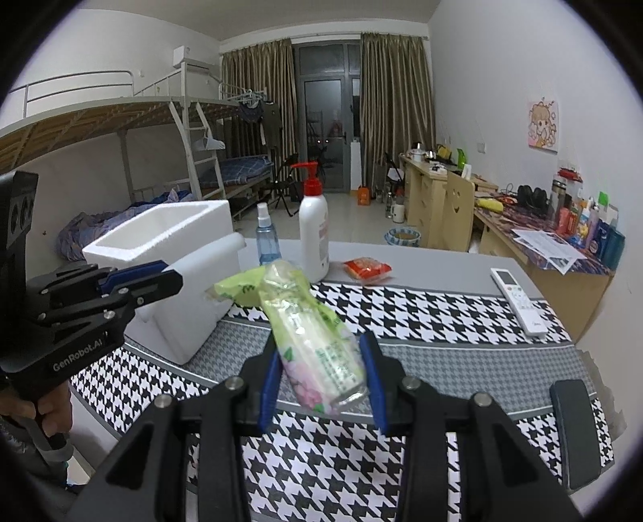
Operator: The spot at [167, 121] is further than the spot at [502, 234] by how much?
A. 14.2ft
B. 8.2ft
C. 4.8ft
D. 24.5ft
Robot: C
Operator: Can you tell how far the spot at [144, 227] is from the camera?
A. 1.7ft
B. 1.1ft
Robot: B
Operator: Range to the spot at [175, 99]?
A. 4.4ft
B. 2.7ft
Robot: A
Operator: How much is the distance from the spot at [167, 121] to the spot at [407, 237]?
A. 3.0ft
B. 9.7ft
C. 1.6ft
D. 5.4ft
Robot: B
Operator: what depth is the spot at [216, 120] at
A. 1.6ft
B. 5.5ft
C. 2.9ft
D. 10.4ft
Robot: D
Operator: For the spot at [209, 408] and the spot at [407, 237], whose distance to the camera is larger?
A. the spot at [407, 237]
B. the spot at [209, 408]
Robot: A
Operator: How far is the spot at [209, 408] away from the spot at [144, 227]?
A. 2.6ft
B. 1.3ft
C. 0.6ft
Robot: B
